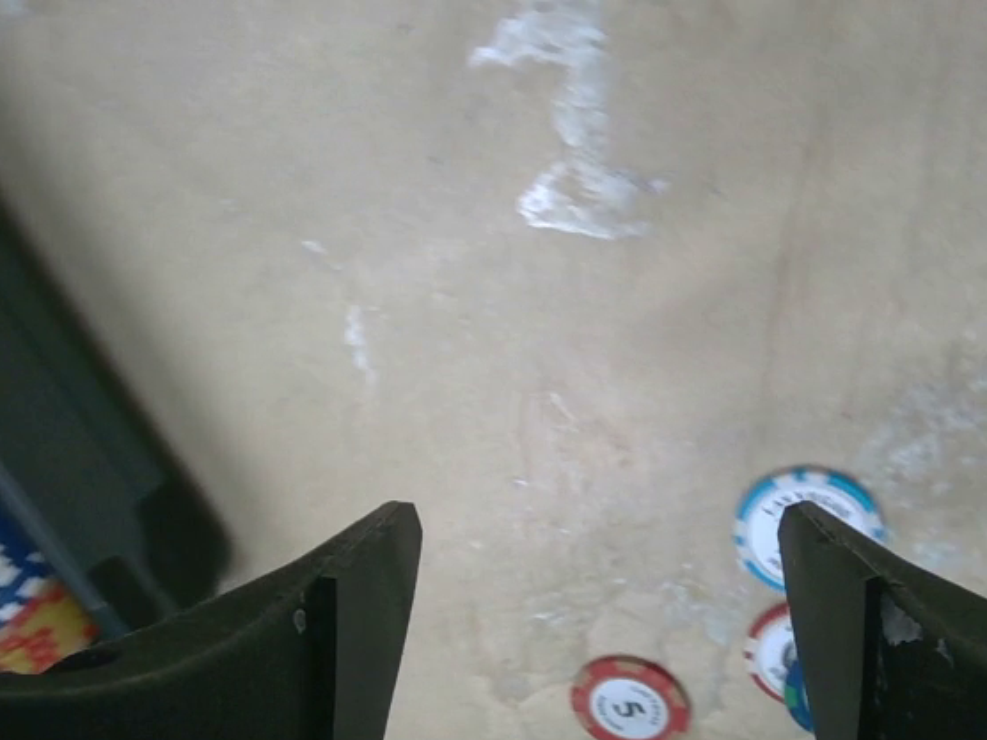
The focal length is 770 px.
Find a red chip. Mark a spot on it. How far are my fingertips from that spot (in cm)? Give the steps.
Where the fingertips would meet: pixel (598, 517), depth ≈ 15.0 cm
Red chip: pixel (632, 705), depth ≈ 25.5 cm
Ahead = object depth − fingertip depth = 25.5 − 15.0 = 10.5 cm
Right of the fingertips ≈ 1.0 cm
Down from the fingertips ≈ 7.3 cm
Total distance = √(ahead² + right² + down²) = √(10.5² + 1.0² + 7.3²) = 12.8 cm
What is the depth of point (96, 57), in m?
0.208
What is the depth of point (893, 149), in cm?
17.1
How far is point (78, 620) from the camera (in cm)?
22.9
